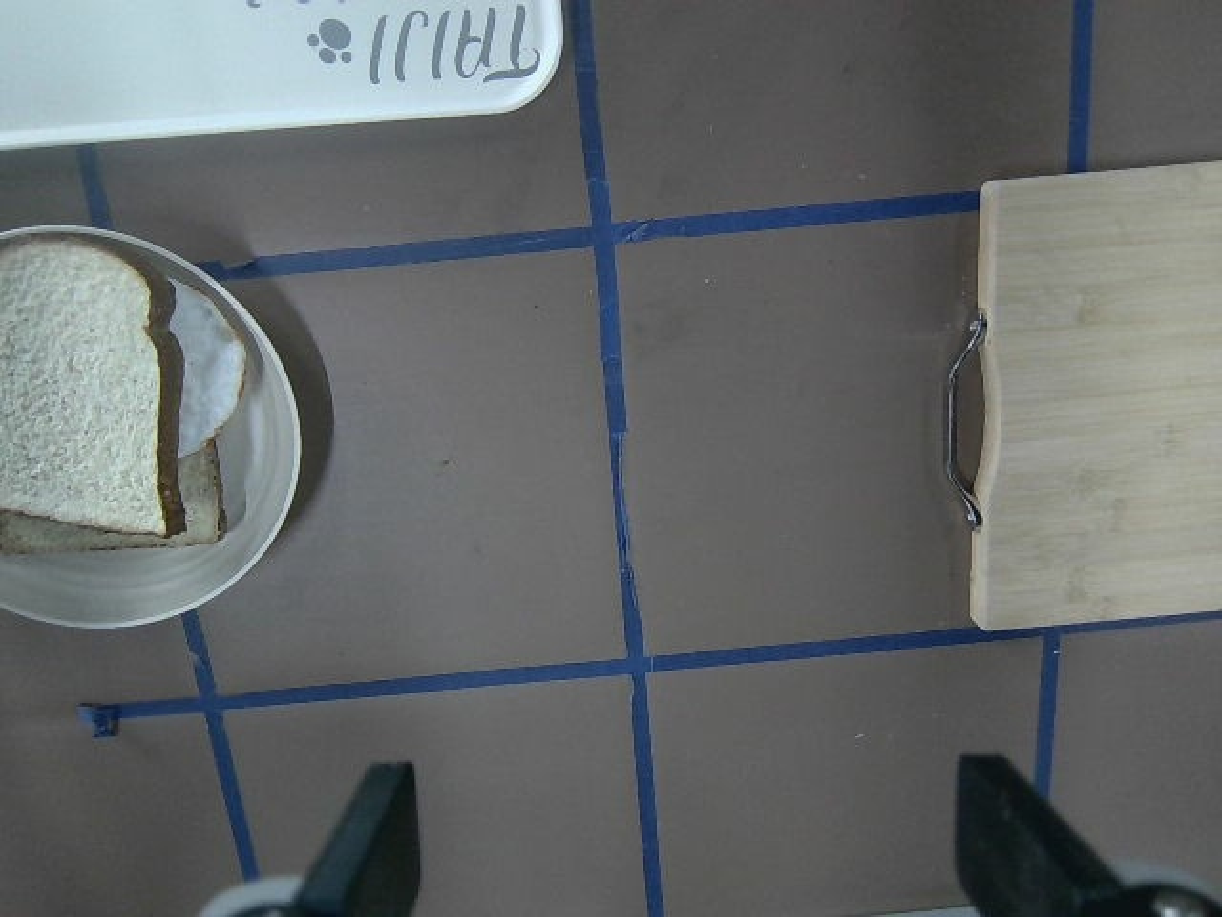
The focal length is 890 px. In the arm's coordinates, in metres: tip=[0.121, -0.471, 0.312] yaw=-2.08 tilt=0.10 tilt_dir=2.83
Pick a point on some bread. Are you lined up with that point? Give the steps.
Bread: pixel (90, 358)
Spot straight below the gripper: (626, 444)
Offset right in the picture ~ -0.251 m
Offset up in the picture ~ 0.055 m
Picture right, in the arm's axes = (cos(yaw), sin(yaw)) = (cos(-2.08), sin(-2.08)) = (-0.487, -0.873)
Picture up, in the arm's axes = (-sin(yaw), cos(yaw)) = (0.873, -0.487)
Move = offset right * picture right + offset up * picture up = -0.251 * (-0.487, -0.873) + 0.055 * (0.873, -0.487) = (0.170, 0.192) m
Target = tip + move = (0.121, -0.471) + (0.170, 0.192) = (0.291, -0.279) m
Distance to move = sqrt(0.170**2 + 0.192**2) = 0.256 m
Lined up (within 0.02 m)? 0.256 >= 0.02, so no
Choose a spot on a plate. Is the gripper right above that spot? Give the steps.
Plate: pixel (128, 587)
Spot straight below the gripper: (626, 444)
Offset right in the picture ~ -0.271 m
Offset up in the picture ~ -0.072 m
Picture right, in the arm's axes = (cos(yaw), sin(yaw)) = (cos(-2.08), sin(-2.08)) = (-0.487, -0.873)
Picture up, in the arm's axes = (-sin(yaw), cos(yaw)) = (0.873, -0.487)
Move = offset right * picture right + offset up * picture up = -0.271 * (-0.487, -0.873) + (-0.072) * (0.873, -0.487) = (0.069, 0.272) m
Target = tip + move = (0.121, -0.471) + (0.069, 0.272) = (0.190, -0.199) m
Distance to move = sqrt(0.069**2 + 0.272**2) = 0.281 m
Lined up (within 0.02 m)? 0.281 >= 0.02, so no
